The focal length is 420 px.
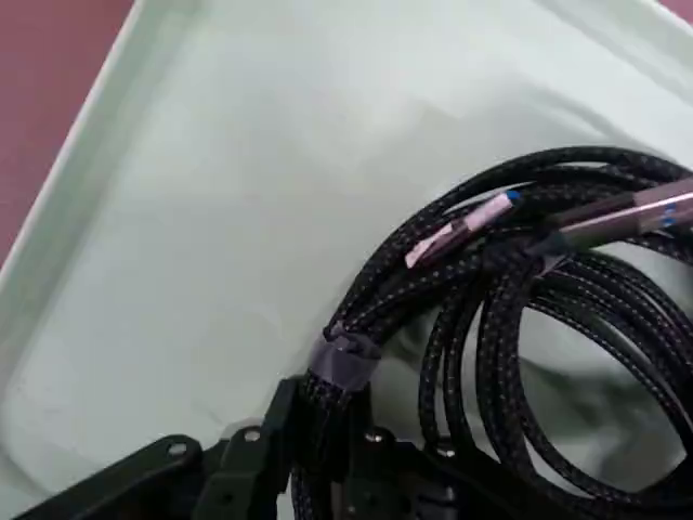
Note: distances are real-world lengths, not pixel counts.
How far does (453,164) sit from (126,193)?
0.12 metres

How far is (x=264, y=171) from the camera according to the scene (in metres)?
0.15

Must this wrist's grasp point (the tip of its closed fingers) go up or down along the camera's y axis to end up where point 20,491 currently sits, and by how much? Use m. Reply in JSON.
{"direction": "down", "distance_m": 0.032}

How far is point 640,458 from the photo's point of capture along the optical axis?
159 mm

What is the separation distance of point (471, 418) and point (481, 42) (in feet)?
0.44

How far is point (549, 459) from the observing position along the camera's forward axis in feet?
0.43

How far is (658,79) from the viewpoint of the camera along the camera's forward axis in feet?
0.49

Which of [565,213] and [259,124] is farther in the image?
[259,124]

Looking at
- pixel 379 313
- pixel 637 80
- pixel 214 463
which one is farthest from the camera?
pixel 637 80

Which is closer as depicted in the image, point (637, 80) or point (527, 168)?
point (527, 168)

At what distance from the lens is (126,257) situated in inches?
5.79

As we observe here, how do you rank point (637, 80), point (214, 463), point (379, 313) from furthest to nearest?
point (637, 80) > point (379, 313) > point (214, 463)

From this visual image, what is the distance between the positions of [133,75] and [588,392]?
0.646 feet

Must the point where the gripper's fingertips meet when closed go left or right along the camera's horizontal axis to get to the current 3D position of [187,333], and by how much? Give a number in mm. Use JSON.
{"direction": "left", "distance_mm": 50}

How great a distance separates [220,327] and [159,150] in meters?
0.07

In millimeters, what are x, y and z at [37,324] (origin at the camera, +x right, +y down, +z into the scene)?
(-110, 21, 147)

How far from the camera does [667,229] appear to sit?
130 millimetres

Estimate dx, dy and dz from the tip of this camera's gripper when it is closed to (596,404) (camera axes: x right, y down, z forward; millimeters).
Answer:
(102, 2, 1)

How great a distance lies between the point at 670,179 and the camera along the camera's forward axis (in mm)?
122

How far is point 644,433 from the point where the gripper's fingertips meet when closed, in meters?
0.12

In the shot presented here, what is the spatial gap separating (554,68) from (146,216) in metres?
0.15

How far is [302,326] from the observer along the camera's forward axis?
0.504 feet

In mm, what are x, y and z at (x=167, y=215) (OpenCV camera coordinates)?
(-63, -18, 146)

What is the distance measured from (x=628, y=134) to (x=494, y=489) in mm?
136

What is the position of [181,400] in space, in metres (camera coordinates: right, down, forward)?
(-0.062, 0.050, 0.154)

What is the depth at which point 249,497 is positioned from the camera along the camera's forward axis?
0.08 metres

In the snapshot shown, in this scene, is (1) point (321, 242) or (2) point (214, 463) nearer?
(2) point (214, 463)
